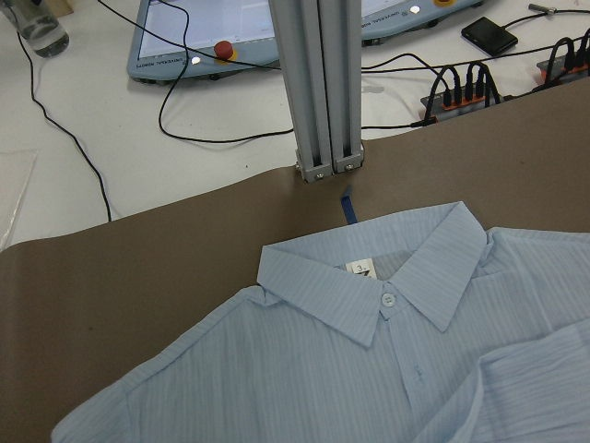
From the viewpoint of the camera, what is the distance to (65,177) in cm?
65.3

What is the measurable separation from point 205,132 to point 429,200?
1.225 feet

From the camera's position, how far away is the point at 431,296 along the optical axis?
385 mm

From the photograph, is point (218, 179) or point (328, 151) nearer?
point (328, 151)

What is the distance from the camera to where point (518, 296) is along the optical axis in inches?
14.77

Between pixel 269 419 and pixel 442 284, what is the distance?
19.2 cm

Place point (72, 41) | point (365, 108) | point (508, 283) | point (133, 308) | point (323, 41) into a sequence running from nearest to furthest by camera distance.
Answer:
1. point (323, 41)
2. point (508, 283)
3. point (133, 308)
4. point (365, 108)
5. point (72, 41)

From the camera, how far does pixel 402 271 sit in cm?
40.1

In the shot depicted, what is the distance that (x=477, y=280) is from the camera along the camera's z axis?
0.388 meters

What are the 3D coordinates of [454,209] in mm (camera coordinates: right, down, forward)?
(154, -11, 417)

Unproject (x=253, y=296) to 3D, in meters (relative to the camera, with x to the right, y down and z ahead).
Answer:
(-0.041, 0.073, 0.407)

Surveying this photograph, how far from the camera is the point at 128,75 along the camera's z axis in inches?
29.27

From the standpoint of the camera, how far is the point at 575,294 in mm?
370

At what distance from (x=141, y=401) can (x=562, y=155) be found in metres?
0.472

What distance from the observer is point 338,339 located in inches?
14.94

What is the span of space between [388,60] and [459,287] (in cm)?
42.4

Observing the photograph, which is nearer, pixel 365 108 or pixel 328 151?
pixel 328 151

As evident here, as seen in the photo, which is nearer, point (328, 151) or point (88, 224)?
point (328, 151)

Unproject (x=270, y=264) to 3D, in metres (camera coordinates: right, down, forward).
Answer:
(-0.025, 0.043, 0.418)

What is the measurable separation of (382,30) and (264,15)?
0.203 metres

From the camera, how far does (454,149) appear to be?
45.6cm

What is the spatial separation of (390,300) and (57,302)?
1.092 feet

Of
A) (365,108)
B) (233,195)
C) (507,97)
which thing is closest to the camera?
(233,195)
